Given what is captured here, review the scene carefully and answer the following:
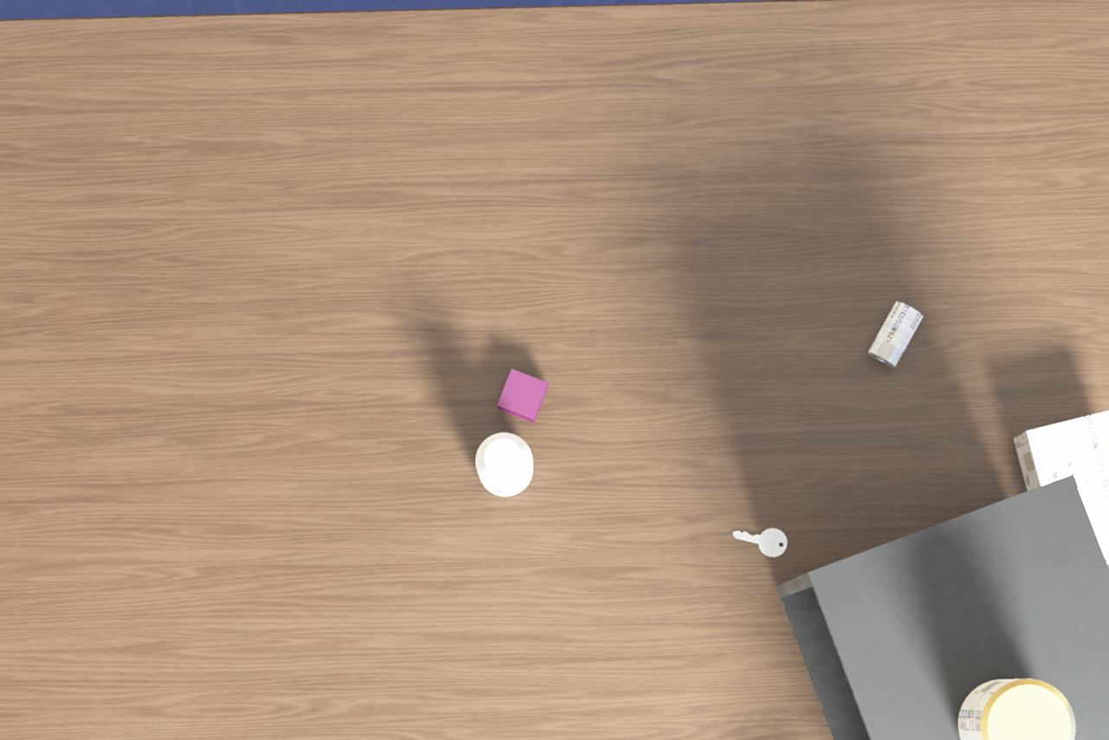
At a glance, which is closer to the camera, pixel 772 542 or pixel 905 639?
pixel 905 639

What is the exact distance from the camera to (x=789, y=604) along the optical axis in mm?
2478

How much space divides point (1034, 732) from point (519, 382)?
0.609 metres

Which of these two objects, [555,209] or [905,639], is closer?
[905,639]

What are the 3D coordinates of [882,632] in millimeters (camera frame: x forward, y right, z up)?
(2178, 242, -194)

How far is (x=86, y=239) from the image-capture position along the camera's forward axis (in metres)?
2.520

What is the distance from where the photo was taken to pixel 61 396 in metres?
2.505

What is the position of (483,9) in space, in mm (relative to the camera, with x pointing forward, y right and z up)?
(2542, -62, 311)

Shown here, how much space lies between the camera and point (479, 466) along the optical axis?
7.900 ft

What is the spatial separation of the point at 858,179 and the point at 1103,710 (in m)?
0.563

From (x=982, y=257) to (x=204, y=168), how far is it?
2.196ft

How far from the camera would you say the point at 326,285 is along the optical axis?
2.516 meters

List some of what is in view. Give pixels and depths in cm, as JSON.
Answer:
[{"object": "battery", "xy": [895, 334], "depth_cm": 248.7}, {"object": "bottle", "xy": [504, 464], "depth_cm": 237.7}]

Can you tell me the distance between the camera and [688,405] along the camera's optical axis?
2506 millimetres

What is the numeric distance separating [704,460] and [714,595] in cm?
11.4

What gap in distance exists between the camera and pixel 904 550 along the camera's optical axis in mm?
2184

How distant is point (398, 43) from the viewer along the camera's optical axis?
2.539 m
